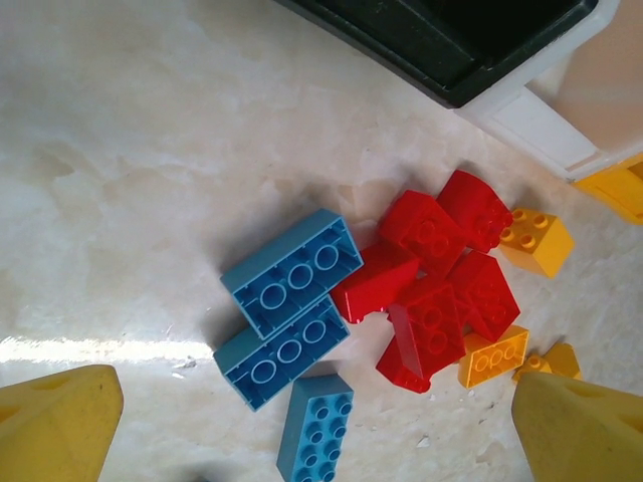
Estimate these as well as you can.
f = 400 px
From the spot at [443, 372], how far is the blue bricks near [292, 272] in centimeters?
17.8 cm
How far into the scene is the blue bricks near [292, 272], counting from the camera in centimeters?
19.5 cm
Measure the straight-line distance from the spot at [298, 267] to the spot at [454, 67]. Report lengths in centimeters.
11.6 cm
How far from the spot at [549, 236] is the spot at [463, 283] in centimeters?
7.0 cm
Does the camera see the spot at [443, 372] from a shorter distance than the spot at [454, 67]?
no
